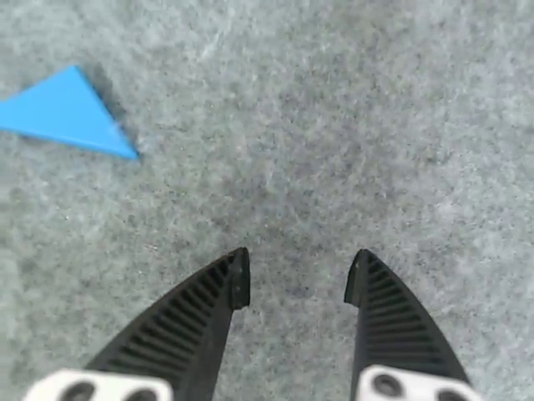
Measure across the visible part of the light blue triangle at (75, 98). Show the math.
Real size: about 2.3 cm
Edges: (65, 143), (81, 72)
Size in the image = sqrt((81 - 65)^2 + (143 - 72)^2) = 73 px
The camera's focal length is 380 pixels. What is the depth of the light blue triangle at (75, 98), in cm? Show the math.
Distance = focal length * real size / size in the image = 380 * 2.3 / 73 = 12.0 cm
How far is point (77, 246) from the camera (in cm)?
12.7
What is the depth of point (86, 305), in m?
0.128
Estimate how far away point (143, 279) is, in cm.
13.1
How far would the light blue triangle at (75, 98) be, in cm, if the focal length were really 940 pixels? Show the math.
Distance = focal length * real size / size in the image = 940 * 2.3 / 73 = 29.6 cm
